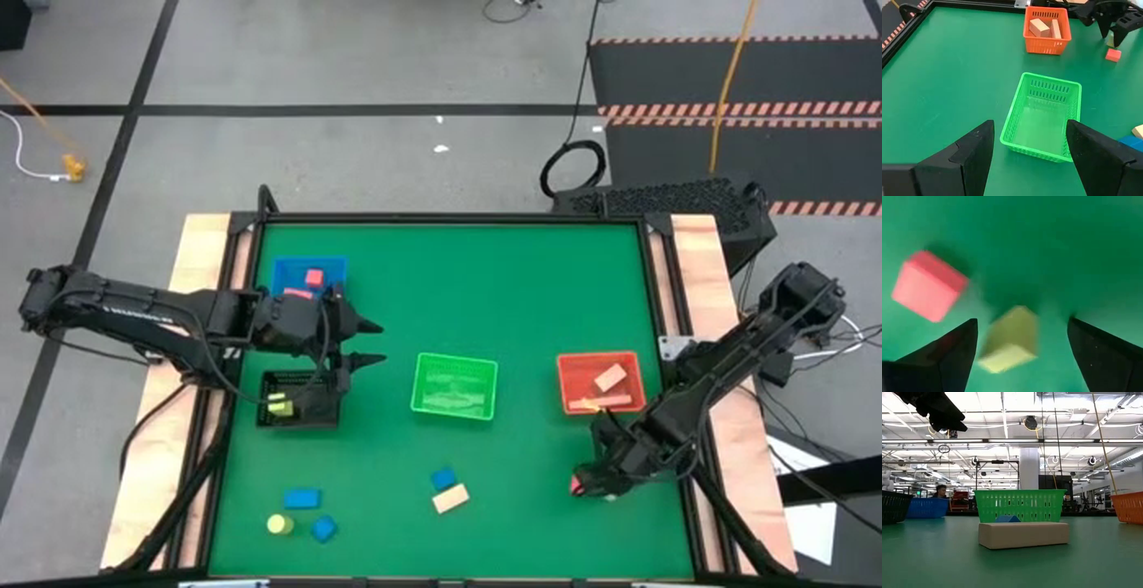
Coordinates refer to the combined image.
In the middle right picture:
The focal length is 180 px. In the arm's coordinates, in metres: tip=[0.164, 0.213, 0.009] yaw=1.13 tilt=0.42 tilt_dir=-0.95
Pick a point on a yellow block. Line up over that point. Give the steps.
Yellow block: pixel (1012, 338)
Where the gripper would land: (1021, 324)
Offset right in the picture ≈ -0.003 m
Offset up in the picture ≈ 0.011 m (measured parallel to the ground, though from here the point appears below the landing spot)
Picture right, in the arm's axes = (cos(yaw), sin(yaw)) = (cos(1.13), sin(1.13)) = (0.427, 0.904)
Picture up, in the arm's axes = (-sin(yaw), cos(yaw)) = (-0.904, 0.427)
Move = offset right × picture right + offset up × picture up = -0.003 × (0.427, 0.904) + 0.011 × (-0.904, 0.427) = (-0.011, 0.002) m
Goal = tip + move = (0.164, 0.213) + (-0.011, 0.002) = (0.153, 0.215) m
Distance to move = √((-0.011)² + 0.002²) = 0.011 m
Already lined up (within 0.02 m)? 0.011 < 0.02, so yes
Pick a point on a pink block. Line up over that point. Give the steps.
Pink block: pixel (928, 285)
Where the gripper would land: (1021, 324)
Offset right in the picture ≈ -0.051 m
Offset up in the picture ≈ 0.028 m
Picture right, in the arm's axes = (cos(yaw), sin(yaw)) = (cos(1.13), sin(1.13)) = (0.427, 0.904)
Picture up, in the arm's axes = (-sin(yaw), cos(yaw)) = (-0.904, 0.427)
Move = offset right × picture right + offset up × picture up = -0.051 × (0.427, 0.904) + 0.028 × (-0.904, 0.427) = (-0.047, -0.034) m
Goal = tip + move = (0.164, 0.213) + (-0.047, -0.034) = (0.117, 0.179) m
Distance to move = √((-0.047)² + (-0.034)²) = 0.058 m
Already lined up (within 0.02 m)? 0.058 ≥ 0.02, so no
